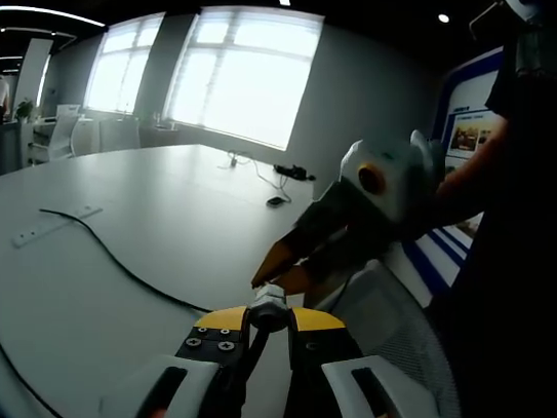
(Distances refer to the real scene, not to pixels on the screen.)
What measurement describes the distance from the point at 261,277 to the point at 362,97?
8.067 ft

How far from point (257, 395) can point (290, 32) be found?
311.0cm

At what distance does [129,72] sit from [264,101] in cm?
277.8

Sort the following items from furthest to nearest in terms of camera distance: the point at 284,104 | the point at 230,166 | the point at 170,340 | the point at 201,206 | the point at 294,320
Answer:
1. the point at 284,104
2. the point at 230,166
3. the point at 201,206
4. the point at 170,340
5. the point at 294,320

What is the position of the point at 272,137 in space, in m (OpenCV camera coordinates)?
(-0.069, -0.871, 2.526)

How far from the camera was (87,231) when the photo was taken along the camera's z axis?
356 mm

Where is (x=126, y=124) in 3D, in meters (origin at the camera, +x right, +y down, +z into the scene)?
(-1.397, -0.791, 1.536)

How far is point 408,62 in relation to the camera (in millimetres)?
1763

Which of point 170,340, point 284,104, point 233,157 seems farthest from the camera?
point 284,104

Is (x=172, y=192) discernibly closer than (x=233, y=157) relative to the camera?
Yes

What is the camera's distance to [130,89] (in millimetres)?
2741

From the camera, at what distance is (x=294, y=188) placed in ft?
4.543

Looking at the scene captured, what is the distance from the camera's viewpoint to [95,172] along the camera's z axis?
662 millimetres

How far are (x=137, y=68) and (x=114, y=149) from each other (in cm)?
255.5

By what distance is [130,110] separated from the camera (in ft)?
9.326

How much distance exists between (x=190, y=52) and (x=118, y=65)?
6.208 feet

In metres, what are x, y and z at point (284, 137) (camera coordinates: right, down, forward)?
(0.079, -0.859, 2.493)

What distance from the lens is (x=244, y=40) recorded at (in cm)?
222.4

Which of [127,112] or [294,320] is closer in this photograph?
[294,320]

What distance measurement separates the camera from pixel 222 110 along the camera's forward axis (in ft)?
8.452

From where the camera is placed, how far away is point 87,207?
433 millimetres

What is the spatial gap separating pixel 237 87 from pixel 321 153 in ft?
4.517

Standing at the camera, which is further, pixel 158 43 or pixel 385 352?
pixel 158 43
